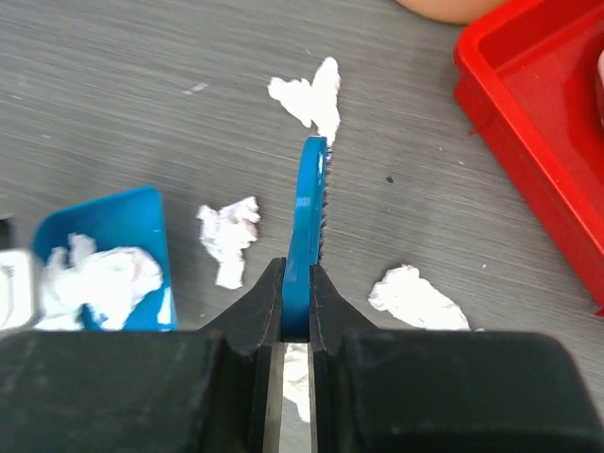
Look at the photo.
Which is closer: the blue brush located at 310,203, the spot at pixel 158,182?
the blue brush located at 310,203

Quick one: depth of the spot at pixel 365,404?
around 0.033 meters

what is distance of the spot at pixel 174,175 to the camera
around 0.347 meters

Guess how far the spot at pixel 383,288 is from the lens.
around 0.307 meters

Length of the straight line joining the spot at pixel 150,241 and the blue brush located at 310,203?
around 0.188 meters

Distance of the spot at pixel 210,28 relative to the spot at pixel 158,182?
around 0.159 meters

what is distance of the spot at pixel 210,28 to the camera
around 0.358 meters

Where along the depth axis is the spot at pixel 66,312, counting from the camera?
around 0.286 meters

